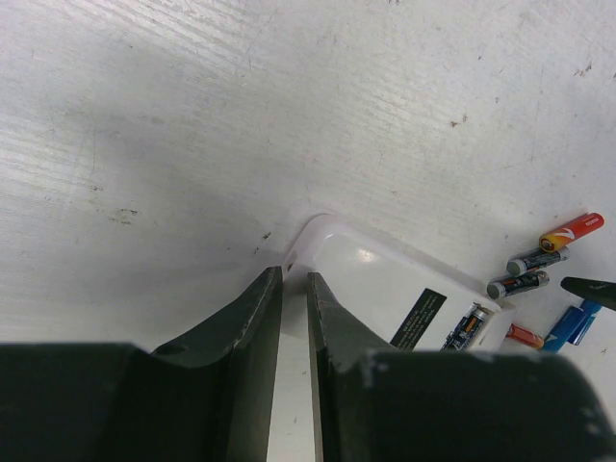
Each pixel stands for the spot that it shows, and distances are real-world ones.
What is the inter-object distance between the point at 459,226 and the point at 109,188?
162mm

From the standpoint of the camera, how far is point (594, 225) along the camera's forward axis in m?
0.228

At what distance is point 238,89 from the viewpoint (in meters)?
0.128

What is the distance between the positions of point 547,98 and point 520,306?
5.24 inches

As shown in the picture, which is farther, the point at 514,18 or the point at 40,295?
the point at 514,18

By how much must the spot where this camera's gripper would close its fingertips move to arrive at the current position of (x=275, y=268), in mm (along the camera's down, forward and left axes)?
(-4, 3, 7)

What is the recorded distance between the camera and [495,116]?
0.177 metres

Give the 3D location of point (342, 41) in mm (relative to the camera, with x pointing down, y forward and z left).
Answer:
(-70, 136, -13)

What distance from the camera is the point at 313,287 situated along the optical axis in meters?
0.122

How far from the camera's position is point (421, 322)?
185mm

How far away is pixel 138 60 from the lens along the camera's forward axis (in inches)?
4.48

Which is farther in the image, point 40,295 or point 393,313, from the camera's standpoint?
point 393,313

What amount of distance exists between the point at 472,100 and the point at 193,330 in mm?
153

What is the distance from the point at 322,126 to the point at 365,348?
9.5 cm

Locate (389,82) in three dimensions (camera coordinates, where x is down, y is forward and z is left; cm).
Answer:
(-6.0, 14.9, -3.3)

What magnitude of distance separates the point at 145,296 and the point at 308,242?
0.218 ft

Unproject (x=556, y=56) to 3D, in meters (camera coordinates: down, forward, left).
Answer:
(-0.085, 0.177, -0.119)

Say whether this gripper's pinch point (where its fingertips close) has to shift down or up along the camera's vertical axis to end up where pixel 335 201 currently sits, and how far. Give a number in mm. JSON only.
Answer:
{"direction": "up", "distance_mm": 31}

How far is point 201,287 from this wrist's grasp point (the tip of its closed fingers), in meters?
0.037

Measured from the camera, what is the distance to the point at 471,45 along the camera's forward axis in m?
0.157

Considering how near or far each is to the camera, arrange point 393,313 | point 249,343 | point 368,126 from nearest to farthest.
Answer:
point 249,343 < point 368,126 < point 393,313

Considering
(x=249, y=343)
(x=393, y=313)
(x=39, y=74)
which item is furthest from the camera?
(x=393, y=313)

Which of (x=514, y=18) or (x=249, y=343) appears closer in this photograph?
(x=249, y=343)

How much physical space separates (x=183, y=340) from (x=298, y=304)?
89 millimetres

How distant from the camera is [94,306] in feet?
0.452

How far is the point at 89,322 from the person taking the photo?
0.139 metres

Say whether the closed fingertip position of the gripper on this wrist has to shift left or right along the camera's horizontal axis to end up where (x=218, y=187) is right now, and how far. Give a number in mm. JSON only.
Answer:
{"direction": "left", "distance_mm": 27}
